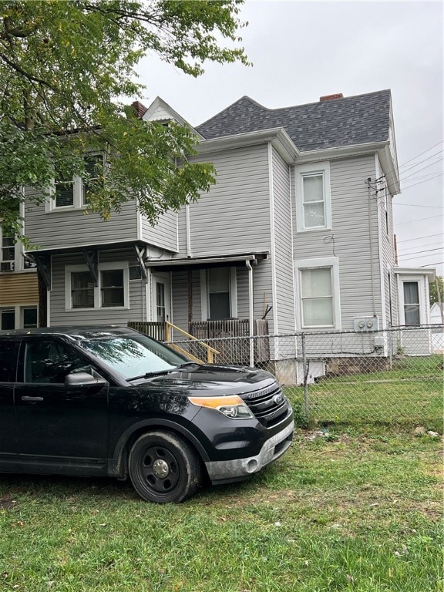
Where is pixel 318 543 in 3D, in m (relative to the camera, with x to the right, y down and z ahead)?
(0.67, 1.72, 3.36)

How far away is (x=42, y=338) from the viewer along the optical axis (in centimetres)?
528

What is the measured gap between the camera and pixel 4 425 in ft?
16.6

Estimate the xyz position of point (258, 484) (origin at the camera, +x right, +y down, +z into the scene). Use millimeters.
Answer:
(369, 1900, 4848)

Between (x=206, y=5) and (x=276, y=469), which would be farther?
(x=206, y=5)

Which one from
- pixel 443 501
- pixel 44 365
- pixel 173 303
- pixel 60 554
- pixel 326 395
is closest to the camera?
pixel 60 554

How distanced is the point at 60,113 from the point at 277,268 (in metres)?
7.13

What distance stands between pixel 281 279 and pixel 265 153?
12.1 ft

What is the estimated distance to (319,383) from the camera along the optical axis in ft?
34.7

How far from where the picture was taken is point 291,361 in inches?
567

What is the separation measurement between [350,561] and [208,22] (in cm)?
1019

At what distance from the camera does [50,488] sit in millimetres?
5176

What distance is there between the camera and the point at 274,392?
5180mm

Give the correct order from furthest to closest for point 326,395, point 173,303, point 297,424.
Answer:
point 173,303 > point 326,395 > point 297,424

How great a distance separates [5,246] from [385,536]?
56.6 ft

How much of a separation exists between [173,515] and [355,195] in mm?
12486

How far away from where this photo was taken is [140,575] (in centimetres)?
312

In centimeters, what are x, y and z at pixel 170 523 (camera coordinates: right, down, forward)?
(-42, 185, 391)

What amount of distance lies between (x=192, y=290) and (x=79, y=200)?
13.8 feet

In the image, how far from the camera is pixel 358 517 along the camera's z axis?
3.84m

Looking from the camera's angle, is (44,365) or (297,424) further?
(297,424)

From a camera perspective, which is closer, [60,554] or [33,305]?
[60,554]

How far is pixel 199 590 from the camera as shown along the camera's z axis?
9.48 ft
